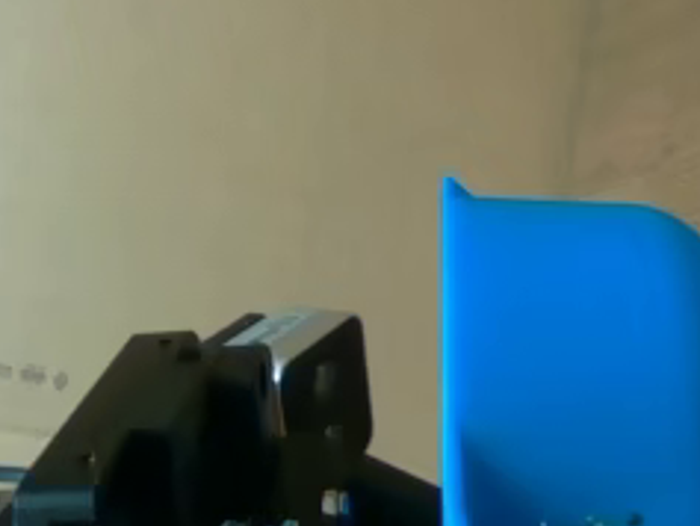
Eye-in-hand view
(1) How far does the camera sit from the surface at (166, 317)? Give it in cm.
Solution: around 82.2 cm
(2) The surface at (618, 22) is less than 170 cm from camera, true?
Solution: yes
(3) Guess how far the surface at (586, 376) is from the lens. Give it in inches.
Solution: around 4.9 in
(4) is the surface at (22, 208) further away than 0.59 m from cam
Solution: yes
